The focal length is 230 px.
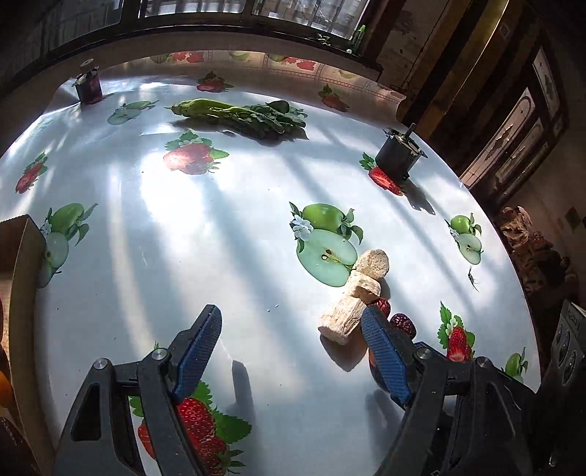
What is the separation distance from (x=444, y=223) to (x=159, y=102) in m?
0.50

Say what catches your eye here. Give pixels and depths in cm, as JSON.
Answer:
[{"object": "glossy white cloth", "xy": [238, 234], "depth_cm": 17.7}]

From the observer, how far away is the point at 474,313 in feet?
0.69

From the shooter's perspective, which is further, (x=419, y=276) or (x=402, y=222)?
(x=402, y=222)

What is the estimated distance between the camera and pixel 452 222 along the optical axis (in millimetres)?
300

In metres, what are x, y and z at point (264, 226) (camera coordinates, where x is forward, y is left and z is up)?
(0.189, 0.023, 0.017)

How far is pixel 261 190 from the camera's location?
8.37 inches

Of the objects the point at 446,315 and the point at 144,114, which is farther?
the point at 144,114

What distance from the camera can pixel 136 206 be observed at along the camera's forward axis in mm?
162

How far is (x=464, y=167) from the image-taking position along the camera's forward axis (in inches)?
70.08

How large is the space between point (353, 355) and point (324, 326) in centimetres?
4.0

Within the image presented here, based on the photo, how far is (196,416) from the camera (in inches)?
3.87

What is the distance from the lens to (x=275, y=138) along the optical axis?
0.27m

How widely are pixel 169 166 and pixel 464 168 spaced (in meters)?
2.68

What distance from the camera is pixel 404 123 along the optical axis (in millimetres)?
1096

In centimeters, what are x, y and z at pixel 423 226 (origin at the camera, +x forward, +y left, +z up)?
(26.5, -17.6, 2.7)

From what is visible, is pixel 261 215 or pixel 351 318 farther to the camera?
pixel 261 215

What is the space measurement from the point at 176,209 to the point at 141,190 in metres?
0.05
